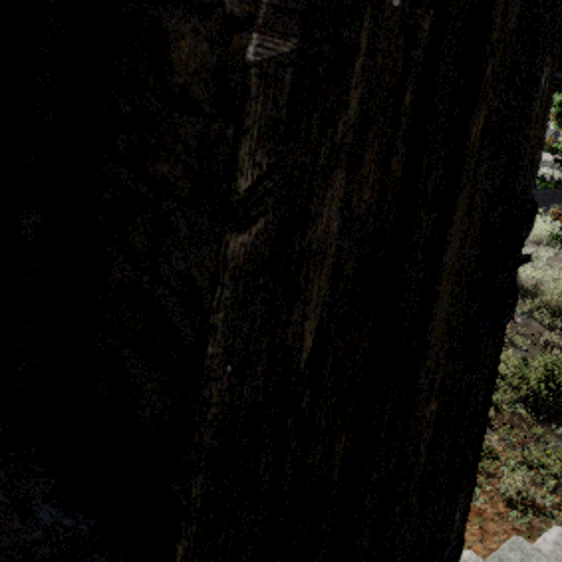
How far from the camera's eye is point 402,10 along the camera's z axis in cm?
120

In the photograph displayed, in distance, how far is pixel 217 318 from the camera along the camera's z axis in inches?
48.9

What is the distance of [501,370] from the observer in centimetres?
913

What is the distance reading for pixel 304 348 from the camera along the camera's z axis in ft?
4.42

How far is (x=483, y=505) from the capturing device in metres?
6.66

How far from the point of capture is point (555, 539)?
16.4ft
